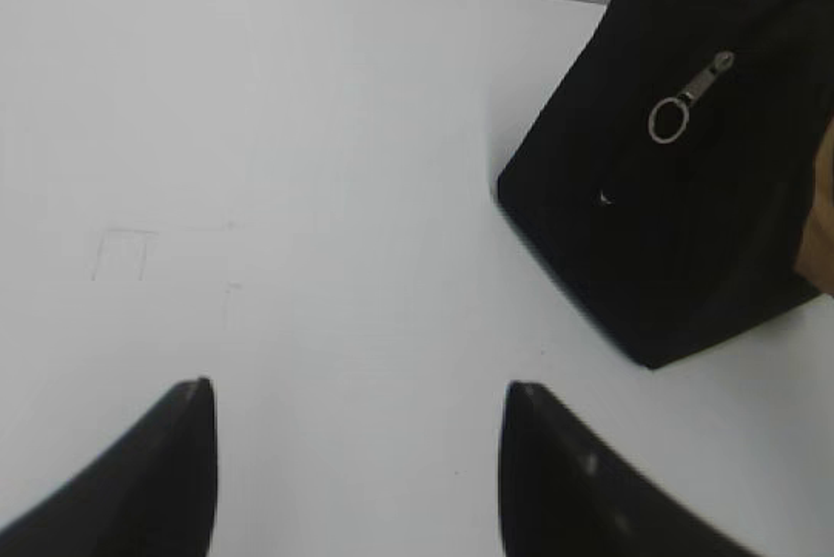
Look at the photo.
What's the along-axis gap between the gripper tips and the zipper located at [683, 105] in cm? No need to be exact.
23 centimeters
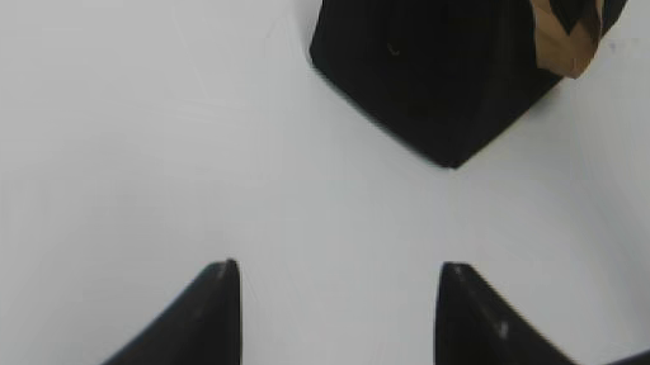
What's the along-axis gap between the gripper tips and the boxy black fabric bag located at [452, 19] in cm? No need to be exact.
24 centimeters
